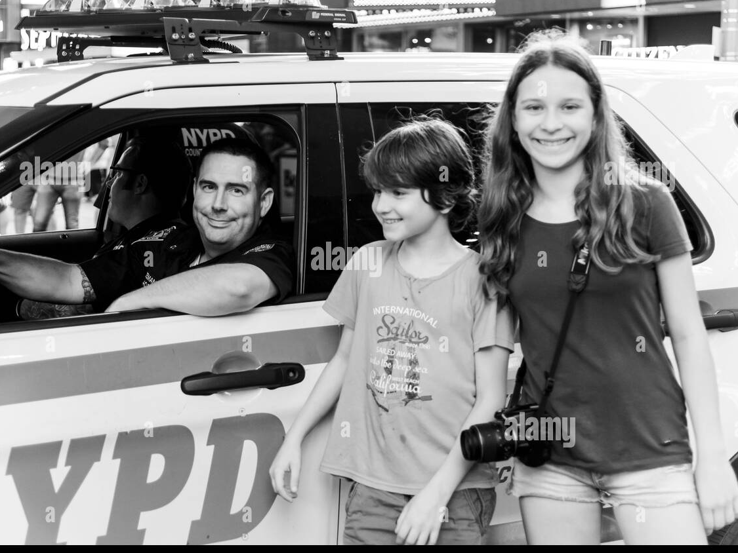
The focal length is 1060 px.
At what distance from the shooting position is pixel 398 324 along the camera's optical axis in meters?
2.53

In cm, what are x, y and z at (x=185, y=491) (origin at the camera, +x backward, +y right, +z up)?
(-252, -44, -52)

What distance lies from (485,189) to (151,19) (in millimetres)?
1248

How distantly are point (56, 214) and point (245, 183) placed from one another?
10.4 metres

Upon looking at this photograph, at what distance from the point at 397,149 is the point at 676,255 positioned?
673 mm

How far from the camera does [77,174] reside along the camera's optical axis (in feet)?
11.4

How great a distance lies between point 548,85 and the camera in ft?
7.85

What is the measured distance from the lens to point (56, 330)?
2477 millimetres

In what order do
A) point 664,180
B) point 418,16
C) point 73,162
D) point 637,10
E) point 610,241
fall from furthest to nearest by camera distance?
point 418,16, point 637,10, point 73,162, point 664,180, point 610,241

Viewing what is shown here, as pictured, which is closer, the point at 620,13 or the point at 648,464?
the point at 648,464

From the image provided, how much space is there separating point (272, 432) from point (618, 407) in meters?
0.85

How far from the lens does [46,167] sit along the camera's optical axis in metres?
2.54

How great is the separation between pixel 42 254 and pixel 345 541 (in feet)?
7.46

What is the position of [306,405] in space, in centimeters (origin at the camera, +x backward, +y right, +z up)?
(-258, -15, -32)

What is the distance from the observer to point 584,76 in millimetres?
2406

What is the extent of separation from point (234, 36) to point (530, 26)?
1462 centimetres

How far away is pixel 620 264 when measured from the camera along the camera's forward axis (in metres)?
2.31

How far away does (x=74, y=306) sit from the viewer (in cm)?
335

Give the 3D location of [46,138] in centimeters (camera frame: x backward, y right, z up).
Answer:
(-250, -77, 33)

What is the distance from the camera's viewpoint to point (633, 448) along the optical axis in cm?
235

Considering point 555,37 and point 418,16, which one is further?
point 418,16

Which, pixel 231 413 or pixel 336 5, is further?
pixel 336 5

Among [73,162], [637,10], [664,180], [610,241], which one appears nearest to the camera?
[610,241]
